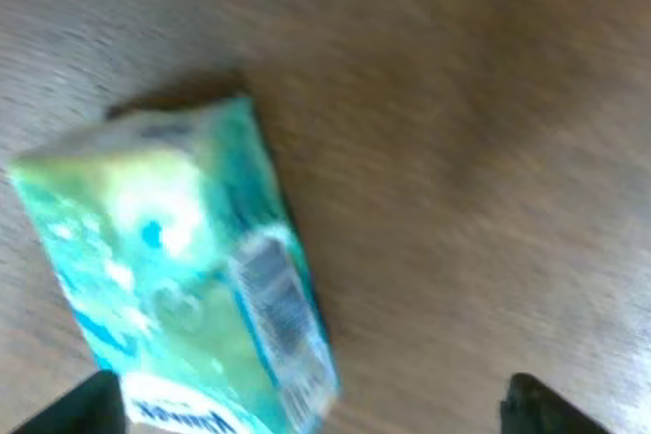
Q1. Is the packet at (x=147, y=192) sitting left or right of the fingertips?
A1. left

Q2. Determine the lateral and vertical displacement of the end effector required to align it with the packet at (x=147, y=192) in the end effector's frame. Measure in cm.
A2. 2.9 left, 2.7 up

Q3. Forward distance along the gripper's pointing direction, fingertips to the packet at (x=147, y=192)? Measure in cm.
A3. 2.3

